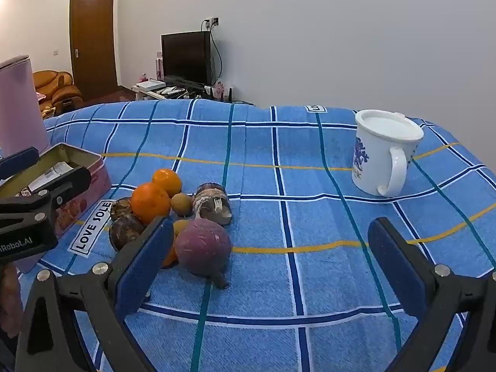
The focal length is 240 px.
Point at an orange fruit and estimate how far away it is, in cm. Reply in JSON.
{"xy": [149, 198], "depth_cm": 22.1}
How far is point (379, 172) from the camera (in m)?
0.28
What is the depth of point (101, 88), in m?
3.36
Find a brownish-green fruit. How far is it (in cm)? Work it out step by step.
Position in the image: (181, 202)
Edge pixels: (174, 195), (190, 213)
Apparent span = sqrt((190 - 174)^2 + (213 - 195)^2) = 24 px
Actual span ≈ 2.6 cm
Depth = focal length * actual span / apparent span = 240 * 2.6 / 24 = 26.0 cm
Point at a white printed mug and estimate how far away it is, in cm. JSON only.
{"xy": [387, 140], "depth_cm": 25.6}
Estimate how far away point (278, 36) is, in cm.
136.2
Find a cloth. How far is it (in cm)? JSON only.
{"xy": [302, 313], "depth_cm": 15.6}
